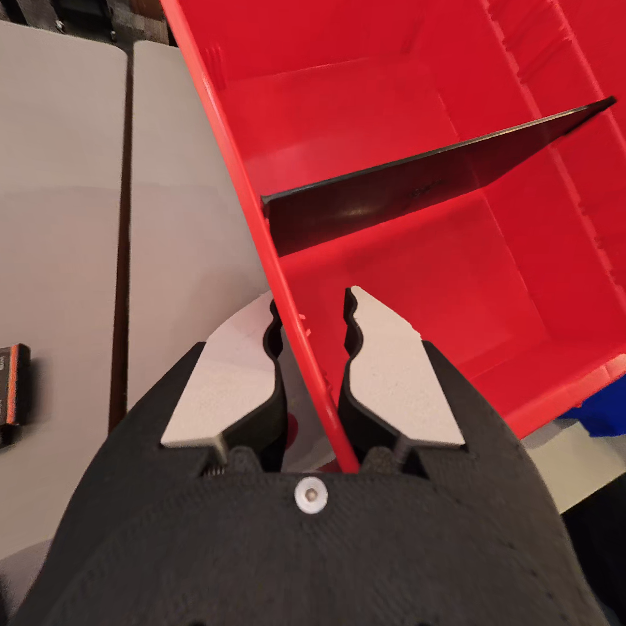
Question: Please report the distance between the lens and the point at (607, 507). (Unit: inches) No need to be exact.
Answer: 13 inches, roughly.

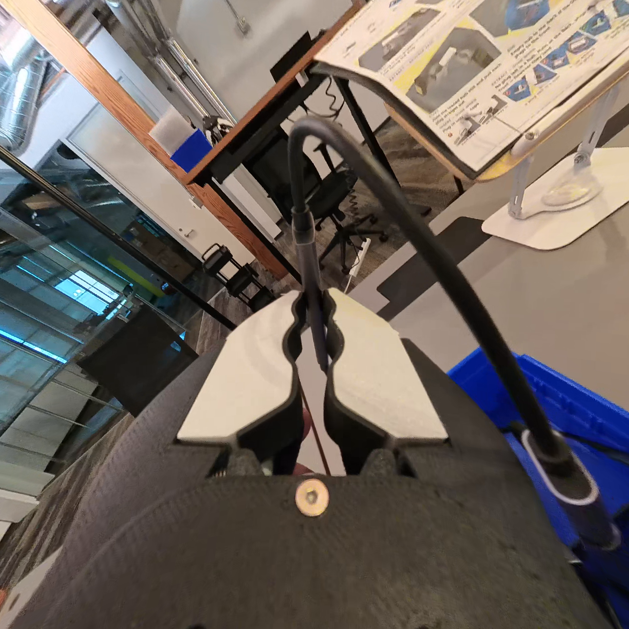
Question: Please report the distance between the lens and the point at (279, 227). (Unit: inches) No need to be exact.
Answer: 173 inches, roughly.

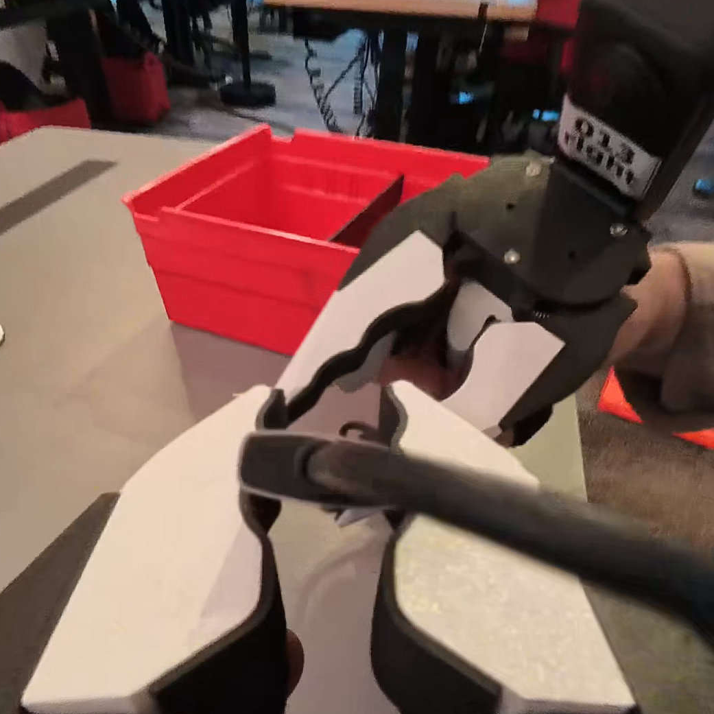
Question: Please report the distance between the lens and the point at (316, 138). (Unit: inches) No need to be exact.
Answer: 22 inches, roughly.

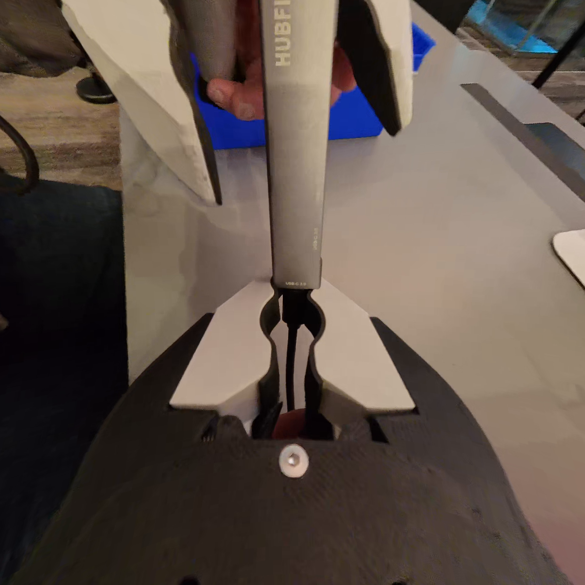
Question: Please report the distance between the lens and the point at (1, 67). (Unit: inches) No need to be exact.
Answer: 6 inches, roughly.

